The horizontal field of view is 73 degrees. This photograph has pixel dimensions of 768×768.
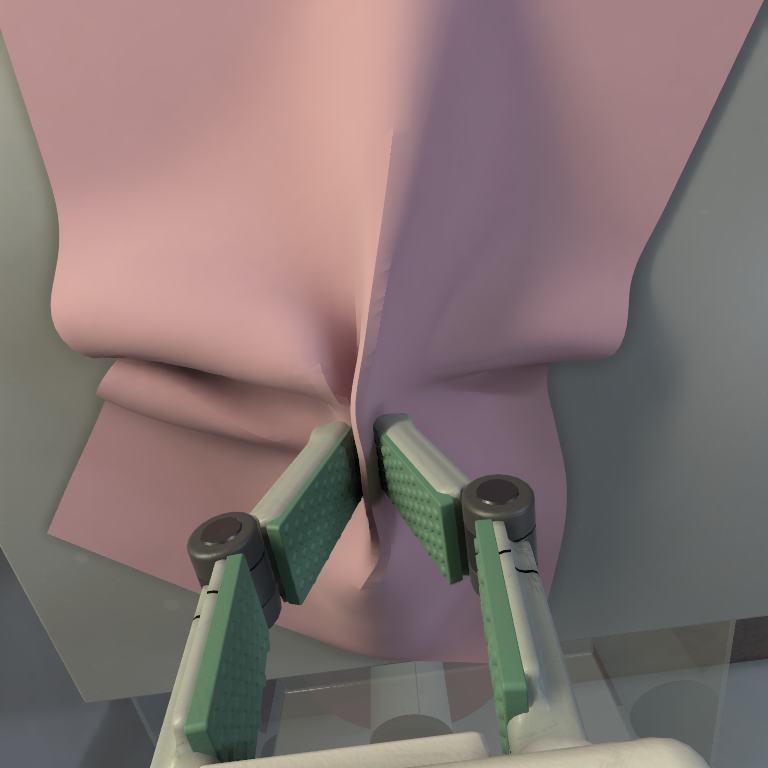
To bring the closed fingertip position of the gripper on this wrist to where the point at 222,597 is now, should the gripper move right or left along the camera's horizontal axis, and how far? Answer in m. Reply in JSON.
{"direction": "left", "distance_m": 0.026}

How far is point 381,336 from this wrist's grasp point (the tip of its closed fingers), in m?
0.041

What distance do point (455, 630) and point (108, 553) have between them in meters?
0.177

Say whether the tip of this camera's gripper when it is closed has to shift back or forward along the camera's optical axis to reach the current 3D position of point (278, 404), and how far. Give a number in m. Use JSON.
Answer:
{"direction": "forward", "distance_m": 0.030}

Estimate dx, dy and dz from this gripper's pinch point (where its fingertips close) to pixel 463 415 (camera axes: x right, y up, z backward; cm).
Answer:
(3.7, 1.2, -5.2)

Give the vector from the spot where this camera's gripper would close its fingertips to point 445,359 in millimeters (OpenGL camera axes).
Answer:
(26, 33, -16)

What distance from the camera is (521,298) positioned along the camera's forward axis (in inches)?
7.13

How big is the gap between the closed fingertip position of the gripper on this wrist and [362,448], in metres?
0.013

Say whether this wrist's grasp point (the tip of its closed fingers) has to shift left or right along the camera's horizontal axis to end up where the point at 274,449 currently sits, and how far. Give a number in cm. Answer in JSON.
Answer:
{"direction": "left", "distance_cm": 3.7}

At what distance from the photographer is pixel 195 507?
0.779ft

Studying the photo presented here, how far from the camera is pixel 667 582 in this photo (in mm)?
266

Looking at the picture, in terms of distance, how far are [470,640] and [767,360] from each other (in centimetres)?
19.5

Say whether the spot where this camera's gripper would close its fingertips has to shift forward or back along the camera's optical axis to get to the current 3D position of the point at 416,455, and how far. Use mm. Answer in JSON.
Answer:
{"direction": "back", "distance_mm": 23}

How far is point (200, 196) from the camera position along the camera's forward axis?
18.1cm

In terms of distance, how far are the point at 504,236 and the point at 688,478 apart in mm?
152

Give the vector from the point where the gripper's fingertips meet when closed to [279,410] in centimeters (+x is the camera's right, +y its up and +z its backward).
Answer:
(-3.3, 1.5, -2.9)

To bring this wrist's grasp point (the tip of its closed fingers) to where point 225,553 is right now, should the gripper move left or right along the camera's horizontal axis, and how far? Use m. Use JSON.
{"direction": "left", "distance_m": 0.029}

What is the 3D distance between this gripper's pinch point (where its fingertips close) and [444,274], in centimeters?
6.6

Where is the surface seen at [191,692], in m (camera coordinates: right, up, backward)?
(-0.030, -0.048, -0.080)

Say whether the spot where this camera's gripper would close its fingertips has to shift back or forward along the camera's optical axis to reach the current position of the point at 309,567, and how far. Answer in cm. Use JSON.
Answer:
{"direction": "back", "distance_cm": 2.9}
